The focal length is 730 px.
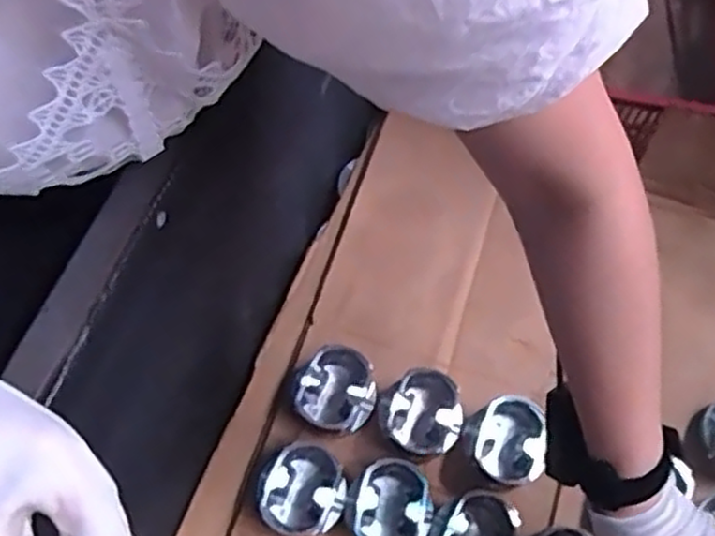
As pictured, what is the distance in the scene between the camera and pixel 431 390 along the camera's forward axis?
67.2 cm

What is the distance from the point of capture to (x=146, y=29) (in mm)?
257

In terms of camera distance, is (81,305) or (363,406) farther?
(363,406)

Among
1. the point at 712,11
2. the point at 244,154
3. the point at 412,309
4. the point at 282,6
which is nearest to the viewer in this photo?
the point at 282,6

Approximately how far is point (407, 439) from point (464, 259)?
196 mm

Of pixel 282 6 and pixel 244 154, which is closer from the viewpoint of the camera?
pixel 282 6

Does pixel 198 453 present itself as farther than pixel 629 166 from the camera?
Yes

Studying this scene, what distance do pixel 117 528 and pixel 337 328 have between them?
0.446 m

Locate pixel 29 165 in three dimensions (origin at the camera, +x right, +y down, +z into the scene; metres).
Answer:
(-0.124, -0.039, 0.284)

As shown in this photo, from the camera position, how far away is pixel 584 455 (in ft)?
1.555

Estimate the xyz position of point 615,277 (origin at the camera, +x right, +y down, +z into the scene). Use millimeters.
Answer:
(137, 5, 382)

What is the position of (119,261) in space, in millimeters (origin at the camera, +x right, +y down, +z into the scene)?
(-111, -3, 345)

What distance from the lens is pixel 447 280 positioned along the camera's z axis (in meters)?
0.740

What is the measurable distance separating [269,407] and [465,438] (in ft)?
0.608

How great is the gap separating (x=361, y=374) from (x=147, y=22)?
470mm

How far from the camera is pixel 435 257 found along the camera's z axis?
750 millimetres

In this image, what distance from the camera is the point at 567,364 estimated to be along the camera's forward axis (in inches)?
17.51

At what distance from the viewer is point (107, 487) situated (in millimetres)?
291

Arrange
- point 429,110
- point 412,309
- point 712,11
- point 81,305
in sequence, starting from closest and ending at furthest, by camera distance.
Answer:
point 429,110 < point 81,305 < point 412,309 < point 712,11

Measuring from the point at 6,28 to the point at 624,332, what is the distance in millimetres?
325

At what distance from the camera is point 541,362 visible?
70.6 cm

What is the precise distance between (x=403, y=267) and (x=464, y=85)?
482 millimetres

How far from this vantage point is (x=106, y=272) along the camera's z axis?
0.344m
